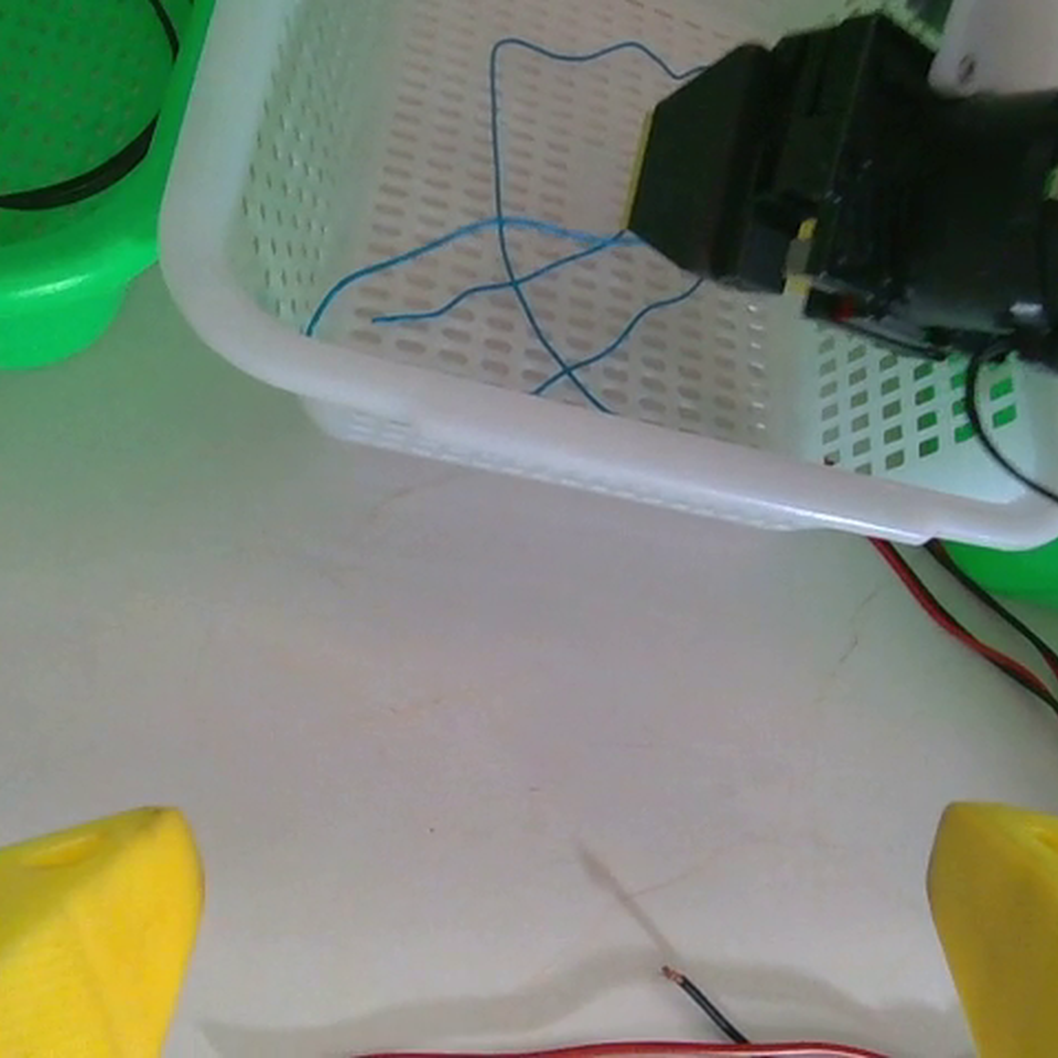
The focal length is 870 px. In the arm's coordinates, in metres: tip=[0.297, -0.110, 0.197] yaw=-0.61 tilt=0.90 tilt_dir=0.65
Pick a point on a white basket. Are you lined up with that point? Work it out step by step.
White basket: at (505, 455)
Where the gripper would land if lowered straight down: (341, 873)
Gap right in the picture ≈ 0.017 m
Gap up in the picture ≈ 0.089 m
Picture right, in the arm's axes = (cos(yaw), sin(yaw)) = (cos(-0.61), sin(-0.61)) = (0.820, -0.573)
Picture up, in the arm's axes = (-sin(yaw), cos(yaw)) = (0.573, 0.820)
Move = gap right × picture right + gap up × picture up = 0.017 × (0.820, -0.573) + 0.089 × (0.573, 0.820) = (0.065, 0.063) m
Goal = tip + move = (0.297, -0.110) + (0.065, 0.063) = (0.362, -0.047) m
Distance to move = √(0.065² + 0.063²) = 0.091 m
Lined up (within 0.02 m)? 0.091 ≥ 0.02, so no
